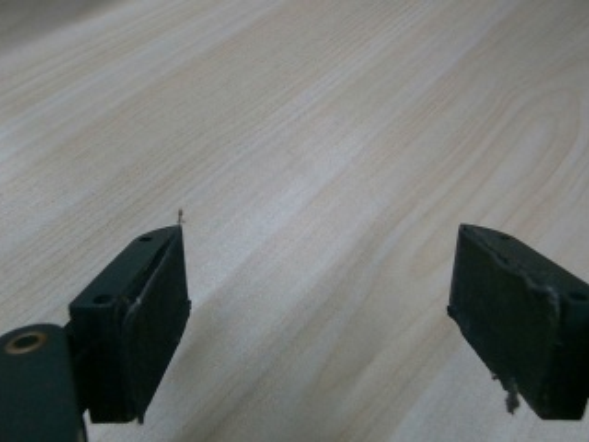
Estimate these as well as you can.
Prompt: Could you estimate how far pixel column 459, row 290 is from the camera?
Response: Estimated at 0.094 m.

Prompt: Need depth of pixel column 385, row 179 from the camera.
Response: About 0.150 m.

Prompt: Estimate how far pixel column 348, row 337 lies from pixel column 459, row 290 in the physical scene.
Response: Around 0.039 m, point to point.

